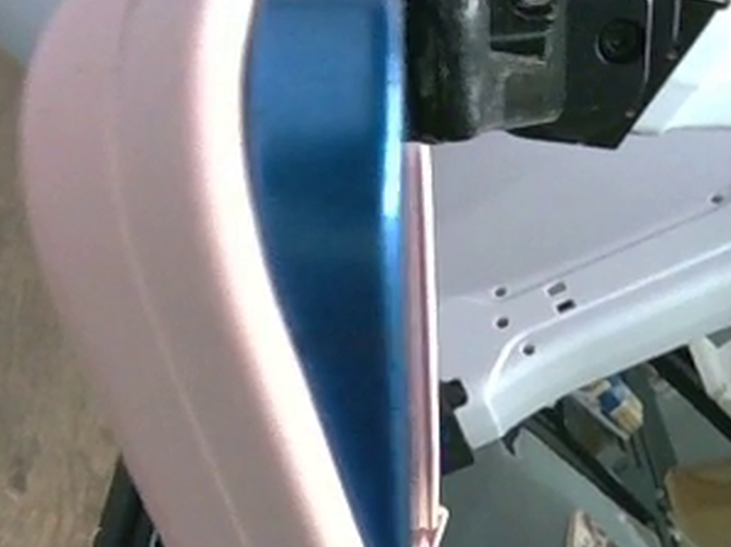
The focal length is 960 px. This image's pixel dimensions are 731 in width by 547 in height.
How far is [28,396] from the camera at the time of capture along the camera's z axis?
1.544 ft

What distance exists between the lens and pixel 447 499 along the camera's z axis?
698 millimetres

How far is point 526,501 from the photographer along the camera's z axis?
2.576 feet

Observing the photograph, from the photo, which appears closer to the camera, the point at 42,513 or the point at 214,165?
the point at 214,165

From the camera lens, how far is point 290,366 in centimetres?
5.9

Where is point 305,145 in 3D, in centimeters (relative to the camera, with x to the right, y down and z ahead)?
(-0.4, -0.7, 5.8)

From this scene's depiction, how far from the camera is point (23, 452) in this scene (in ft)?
1.464

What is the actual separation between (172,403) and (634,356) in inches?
16.20

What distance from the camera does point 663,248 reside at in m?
0.444

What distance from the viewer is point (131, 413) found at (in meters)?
0.059

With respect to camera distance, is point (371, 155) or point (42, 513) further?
point (42, 513)

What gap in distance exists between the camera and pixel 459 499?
71.1 cm

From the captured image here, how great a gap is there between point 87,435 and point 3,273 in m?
0.101

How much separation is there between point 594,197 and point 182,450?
744mm

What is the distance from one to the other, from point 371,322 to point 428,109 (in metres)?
0.044

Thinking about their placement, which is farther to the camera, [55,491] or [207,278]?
[55,491]

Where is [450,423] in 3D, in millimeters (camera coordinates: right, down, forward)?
(39, 69, 438)

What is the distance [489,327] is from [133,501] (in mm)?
200

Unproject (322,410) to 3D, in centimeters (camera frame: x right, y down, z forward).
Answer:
(-0.3, 0.9, 6.0)

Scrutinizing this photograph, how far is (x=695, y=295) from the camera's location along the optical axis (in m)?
0.428
